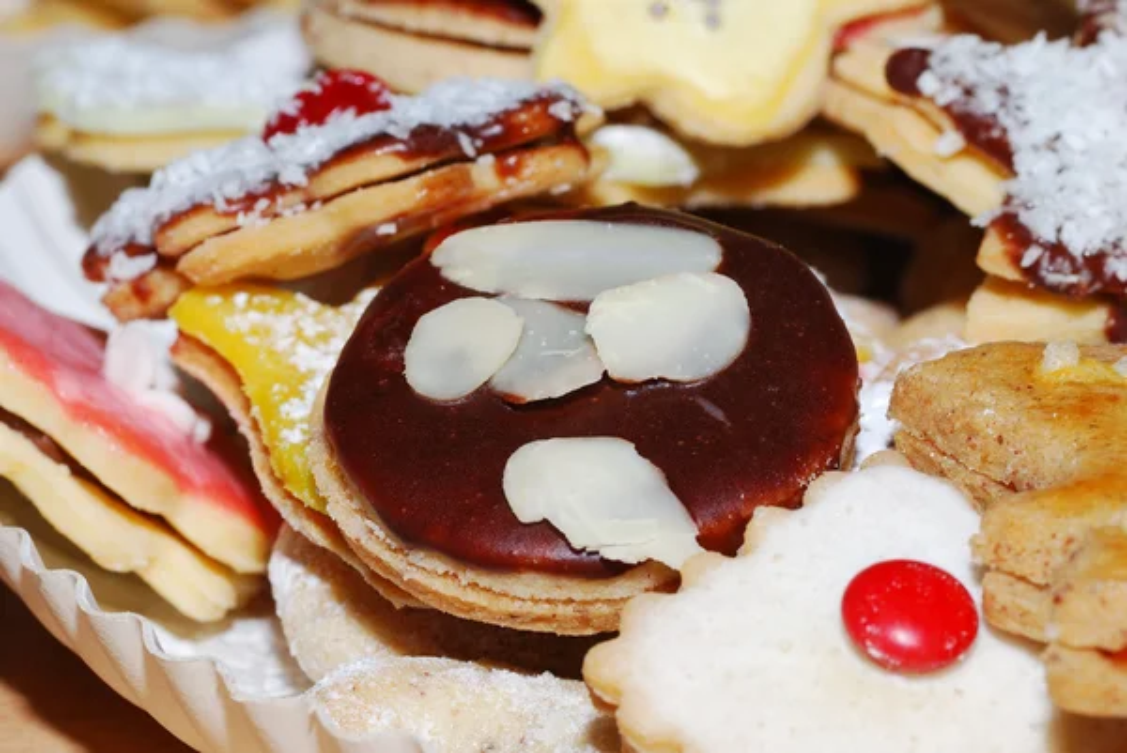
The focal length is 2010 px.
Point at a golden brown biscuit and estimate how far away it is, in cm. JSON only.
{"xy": [337, 186], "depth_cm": 19.5}
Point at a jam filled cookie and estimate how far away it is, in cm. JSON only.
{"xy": [579, 410], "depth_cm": 17.1}
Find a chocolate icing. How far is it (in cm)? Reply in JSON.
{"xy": [663, 419], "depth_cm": 16.9}
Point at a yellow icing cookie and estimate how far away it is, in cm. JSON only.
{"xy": [275, 361], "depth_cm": 19.7}
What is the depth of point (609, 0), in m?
0.217
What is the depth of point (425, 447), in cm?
17.0
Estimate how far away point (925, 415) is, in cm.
17.2
